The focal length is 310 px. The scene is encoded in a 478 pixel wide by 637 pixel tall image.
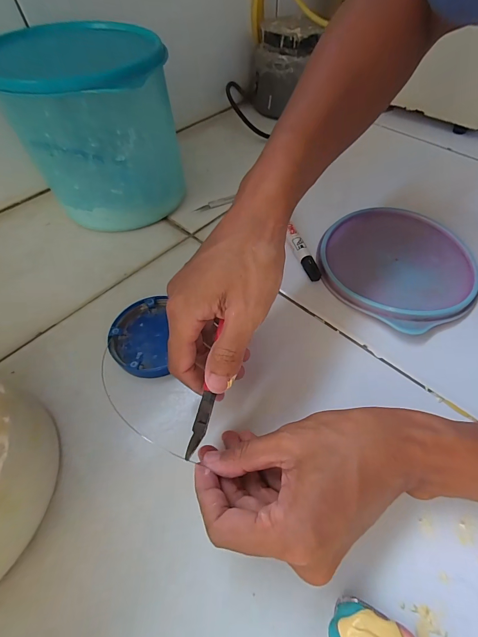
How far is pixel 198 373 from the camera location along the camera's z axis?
227 millimetres

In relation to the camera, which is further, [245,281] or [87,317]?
[87,317]

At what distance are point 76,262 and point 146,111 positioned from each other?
17.1 centimetres

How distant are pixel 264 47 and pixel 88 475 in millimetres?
614

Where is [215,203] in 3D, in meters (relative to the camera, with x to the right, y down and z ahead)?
(-0.027, -0.148, 0.404)

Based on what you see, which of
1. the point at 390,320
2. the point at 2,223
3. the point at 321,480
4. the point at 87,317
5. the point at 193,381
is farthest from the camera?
the point at 2,223

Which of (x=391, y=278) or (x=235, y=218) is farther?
(x=391, y=278)

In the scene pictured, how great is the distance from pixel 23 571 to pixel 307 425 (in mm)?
194

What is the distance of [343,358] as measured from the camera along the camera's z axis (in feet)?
0.900

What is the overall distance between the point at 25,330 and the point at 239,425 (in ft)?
0.727

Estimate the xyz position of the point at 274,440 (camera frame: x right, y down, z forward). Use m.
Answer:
(0.023, 0.074, 0.190)

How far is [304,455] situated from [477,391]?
0.180 metres

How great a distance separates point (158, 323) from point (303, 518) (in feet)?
0.683

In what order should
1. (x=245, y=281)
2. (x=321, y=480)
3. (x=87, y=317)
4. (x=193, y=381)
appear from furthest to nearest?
1. (x=87, y=317)
2. (x=193, y=381)
3. (x=245, y=281)
4. (x=321, y=480)

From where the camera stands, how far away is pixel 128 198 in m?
0.350

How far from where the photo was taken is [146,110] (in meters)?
0.293

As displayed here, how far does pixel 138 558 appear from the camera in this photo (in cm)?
20.7

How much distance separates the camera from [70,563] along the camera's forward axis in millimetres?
208

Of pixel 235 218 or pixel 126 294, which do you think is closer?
pixel 235 218

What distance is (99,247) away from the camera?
0.371 meters

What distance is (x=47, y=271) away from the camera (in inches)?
13.92

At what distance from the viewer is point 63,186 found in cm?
33.8

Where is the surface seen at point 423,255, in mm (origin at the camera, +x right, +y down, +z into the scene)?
(207, -70, 331)
